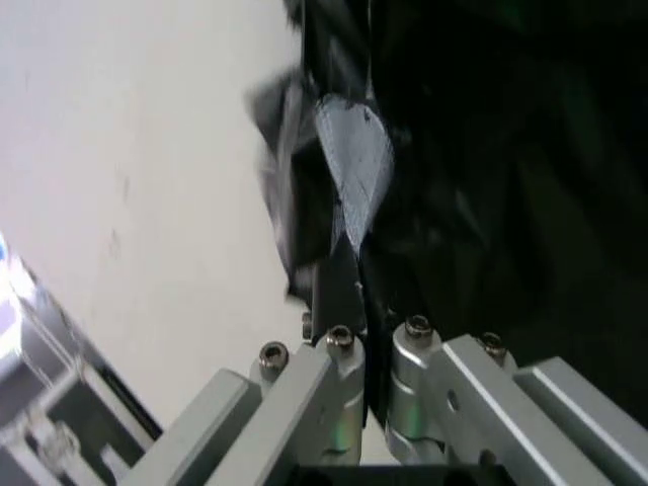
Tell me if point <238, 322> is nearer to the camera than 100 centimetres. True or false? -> true
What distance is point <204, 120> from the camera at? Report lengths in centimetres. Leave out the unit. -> 33.6
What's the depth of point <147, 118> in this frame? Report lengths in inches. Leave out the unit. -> 14.6
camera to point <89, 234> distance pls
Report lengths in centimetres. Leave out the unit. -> 53.7
